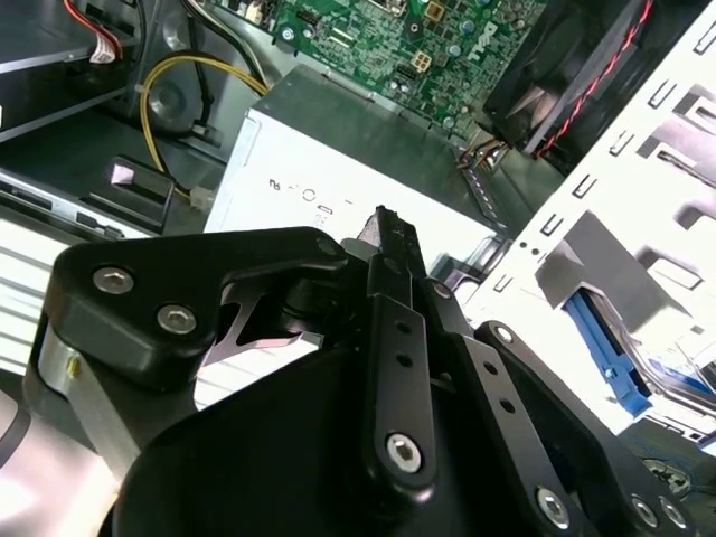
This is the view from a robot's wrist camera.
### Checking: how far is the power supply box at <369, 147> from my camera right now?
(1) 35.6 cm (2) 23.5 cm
2

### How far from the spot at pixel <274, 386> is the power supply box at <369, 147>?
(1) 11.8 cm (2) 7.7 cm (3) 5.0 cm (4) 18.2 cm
4

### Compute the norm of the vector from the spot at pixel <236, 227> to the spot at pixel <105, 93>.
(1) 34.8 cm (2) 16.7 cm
2

